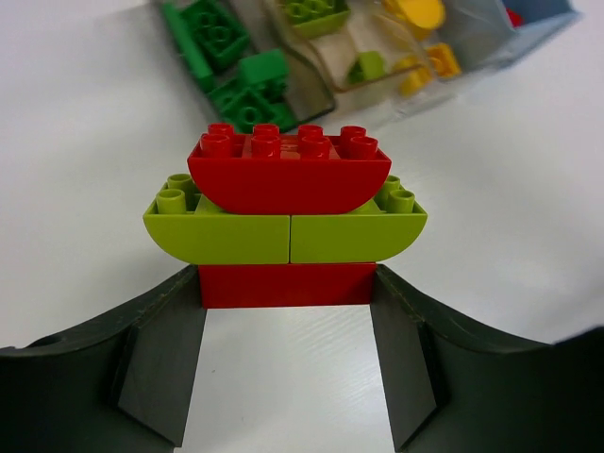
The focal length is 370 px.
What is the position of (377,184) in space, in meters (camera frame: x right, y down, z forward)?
(0.023, -0.013, 0.115)

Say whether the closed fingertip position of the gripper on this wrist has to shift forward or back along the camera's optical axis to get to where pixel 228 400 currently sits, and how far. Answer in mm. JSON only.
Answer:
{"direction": "forward", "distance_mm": 119}

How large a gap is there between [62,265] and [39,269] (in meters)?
0.015

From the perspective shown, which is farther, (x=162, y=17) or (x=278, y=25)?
(x=162, y=17)

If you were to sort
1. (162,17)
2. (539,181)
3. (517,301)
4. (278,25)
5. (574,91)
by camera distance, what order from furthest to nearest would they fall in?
(574,91) → (539,181) → (517,301) → (162,17) → (278,25)

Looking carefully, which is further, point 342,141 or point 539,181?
point 539,181

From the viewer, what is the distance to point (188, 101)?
0.299 m

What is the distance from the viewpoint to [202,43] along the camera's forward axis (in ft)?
0.924

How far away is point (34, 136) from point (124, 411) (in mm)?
271

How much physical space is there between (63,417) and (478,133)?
1.250ft

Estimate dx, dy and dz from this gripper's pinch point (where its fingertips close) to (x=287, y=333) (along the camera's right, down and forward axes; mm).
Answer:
(-7, 64, 136)

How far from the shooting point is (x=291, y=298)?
13.9cm

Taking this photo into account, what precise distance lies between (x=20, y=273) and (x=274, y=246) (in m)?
0.228

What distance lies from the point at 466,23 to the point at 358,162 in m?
0.300

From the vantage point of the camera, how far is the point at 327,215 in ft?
0.393

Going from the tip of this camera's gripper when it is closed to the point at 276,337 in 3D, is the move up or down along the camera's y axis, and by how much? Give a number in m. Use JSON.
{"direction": "down", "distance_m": 0.066}

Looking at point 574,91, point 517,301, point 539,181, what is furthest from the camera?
point 574,91

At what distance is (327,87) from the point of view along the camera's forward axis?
25.6cm

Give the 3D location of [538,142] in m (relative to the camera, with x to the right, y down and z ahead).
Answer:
(0.235, -0.085, 0.370)

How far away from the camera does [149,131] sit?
28.8 cm

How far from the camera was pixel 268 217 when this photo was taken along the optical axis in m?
0.118

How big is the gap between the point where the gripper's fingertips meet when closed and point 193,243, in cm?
4.3

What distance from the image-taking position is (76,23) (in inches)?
11.40

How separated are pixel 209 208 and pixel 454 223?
0.883 ft

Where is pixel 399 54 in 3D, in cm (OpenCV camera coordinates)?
(8.6, -15.8, 33.7)

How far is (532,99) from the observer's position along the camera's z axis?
0.379m

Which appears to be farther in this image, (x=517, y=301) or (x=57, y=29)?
(x=517, y=301)
